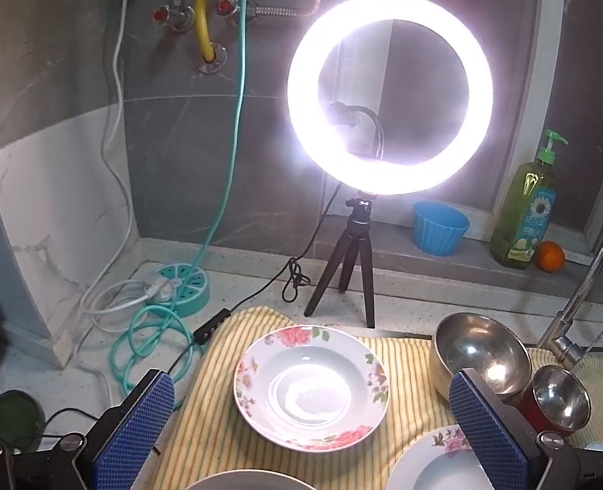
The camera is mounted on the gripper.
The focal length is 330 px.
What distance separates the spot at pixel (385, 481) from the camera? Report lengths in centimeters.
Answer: 26.5 centimeters
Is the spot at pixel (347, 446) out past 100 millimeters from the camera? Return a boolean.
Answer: true
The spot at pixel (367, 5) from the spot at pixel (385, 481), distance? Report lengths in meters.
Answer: 0.502 meters
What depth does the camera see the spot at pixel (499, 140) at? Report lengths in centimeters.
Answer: 55.6 centimeters
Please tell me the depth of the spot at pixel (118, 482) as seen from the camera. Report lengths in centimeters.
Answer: 6.1 centimeters
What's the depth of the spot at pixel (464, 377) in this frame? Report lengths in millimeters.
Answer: 92 millimeters
